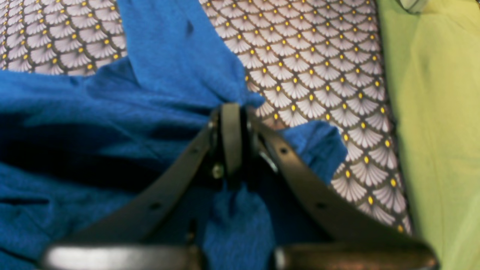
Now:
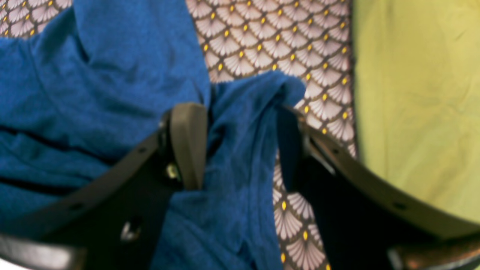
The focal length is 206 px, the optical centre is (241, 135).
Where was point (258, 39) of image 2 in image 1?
[292, 100]
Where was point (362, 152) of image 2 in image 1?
[418, 230]
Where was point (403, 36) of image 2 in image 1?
[443, 94]
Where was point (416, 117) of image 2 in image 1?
[472, 186]
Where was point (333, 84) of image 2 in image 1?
[375, 145]
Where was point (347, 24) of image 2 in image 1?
[382, 83]
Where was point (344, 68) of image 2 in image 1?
[385, 129]
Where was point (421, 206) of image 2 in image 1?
on the gripper
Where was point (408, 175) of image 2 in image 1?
[474, 258]
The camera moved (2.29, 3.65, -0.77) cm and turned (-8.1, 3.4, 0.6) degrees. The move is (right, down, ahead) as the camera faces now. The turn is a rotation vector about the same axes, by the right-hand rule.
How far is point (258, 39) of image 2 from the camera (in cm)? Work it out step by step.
In image 1: (292, 100)
Lens distortion: small
Corrected for the turn = (292, 100) rotated by (8.1, -3.4, -0.6) degrees = (280, 69)
Parallax in y = 69 - 39 = 30 px
Pixels from centre = 69 - 135 = -66 px
Depth = (focal length * move down - pixels from centre * move ahead) / parallax = (206 * 3.65 - (-66) * (-0.77)) / 30 = (751.9 - 50.82) / 30 = 701.08 / 30 = 23.4 cm
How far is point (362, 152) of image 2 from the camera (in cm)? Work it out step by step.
In image 1: (418, 230)
Lens distortion: small
Corrected for the turn = (418, 230) rotated by (8.1, -3.4, -0.6) degrees = (390, 192)
Parallax in y = 192 - 152 = 40 px
Pixels from centre = 192 - 135 = 57 px
Depth = (focal length * move down - pixels from centre * move ahead) / parallax = (206 * 3.65 - 57 * (-0.77)) / 40 = (751.9 - (-43.89)) / 40 = 795.79 / 40 = 19.9 cm
